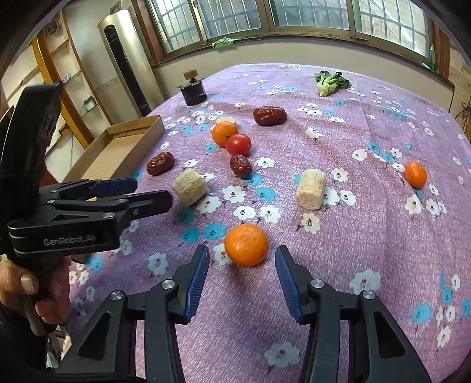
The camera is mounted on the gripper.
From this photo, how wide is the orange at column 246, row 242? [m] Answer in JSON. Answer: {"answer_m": 0.034}
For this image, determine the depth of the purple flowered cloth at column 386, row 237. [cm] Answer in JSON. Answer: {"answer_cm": 12.0}
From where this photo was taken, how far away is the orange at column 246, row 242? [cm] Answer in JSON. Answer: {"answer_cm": 13.2}
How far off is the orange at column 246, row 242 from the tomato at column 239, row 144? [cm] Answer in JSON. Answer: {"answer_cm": 12.9}
